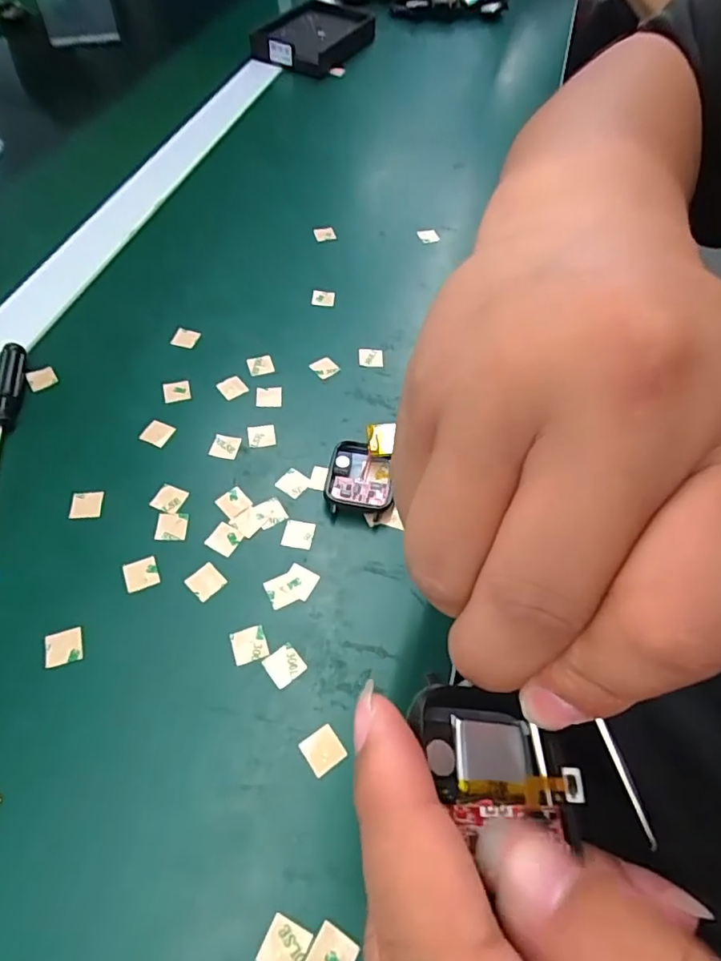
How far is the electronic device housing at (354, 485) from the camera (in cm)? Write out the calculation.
Edge pixels: (362, 443), (362, 515)
True span ≈ 4.0 cm
Span in the image = 515 − 443 = 72 px
Focal length ≈ 540 px
Distance from the camera = focal length × true span / span in the image = 540 × 4.0 / 72 = 30.0 cm
